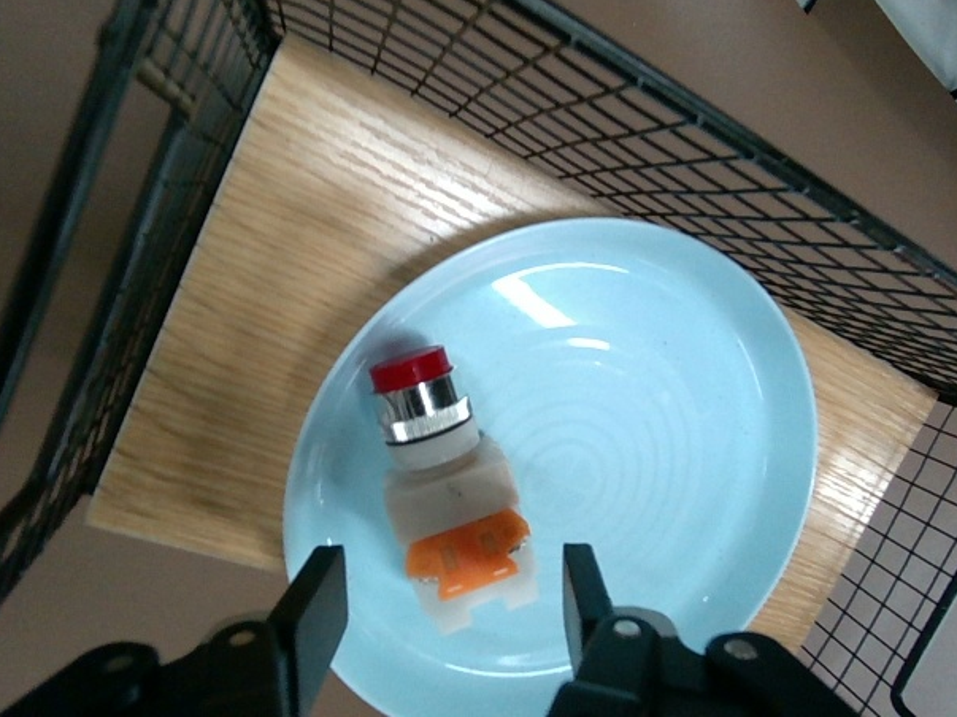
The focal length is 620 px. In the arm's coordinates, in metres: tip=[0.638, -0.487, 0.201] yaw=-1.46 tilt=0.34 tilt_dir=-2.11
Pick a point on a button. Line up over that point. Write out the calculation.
Button: at (441, 487)
Spot straight below the gripper: (447, 553)
Offset right in the image ~ 0.000 m
Offset up in the image ~ 0.018 m
Image right, in the arm's axes = (cos(yaw), sin(yaw)) = (cos(-1.46), sin(-1.46)) = (0.111, -0.994)
Image up, in the arm's axes = (-sin(yaw), cos(yaw)) = (0.994, 0.111)
Move = offset right * image right + offset up * image up = 0.000 * (0.111, -0.994) + 0.018 * (0.994, 0.111) = (0.018, 0.002) m
New position = tip + move = (0.638, -0.487) + (0.018, 0.002) = (0.656, -0.485) m
Length of the move = sqrt(0.018**2 + 0.002**2) = 0.018 m
Lined up before moving (within 0.02 m)? 0.018 < 0.02, so yes
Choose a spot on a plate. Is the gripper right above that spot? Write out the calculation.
Plate: at (664, 416)
Spot straight below the gripper: (447, 553)
Offset right in the image ~ 0.087 m
Offset up in the image ~ 0.015 m
Image right, in the arm's axes = (cos(yaw), sin(yaw)) = (cos(-1.46), sin(-1.46)) = (0.111, -0.994)
Image up, in the arm's axes = (-sin(yaw), cos(yaw)) = (0.994, 0.111)
Move = offset right * image right + offset up * image up = 0.087 * (0.111, -0.994) + 0.015 * (0.994, 0.111) = (0.025, -0.085) m
New position = tip + move = (0.638, -0.487) + (0.025, -0.085) = (0.663, -0.572) m
Length of the move = sqrt(0.025**2 + (-0.085)**2) = 0.089 m
Lined up (within 0.02 m)? 0.089 >= 0.02, so no
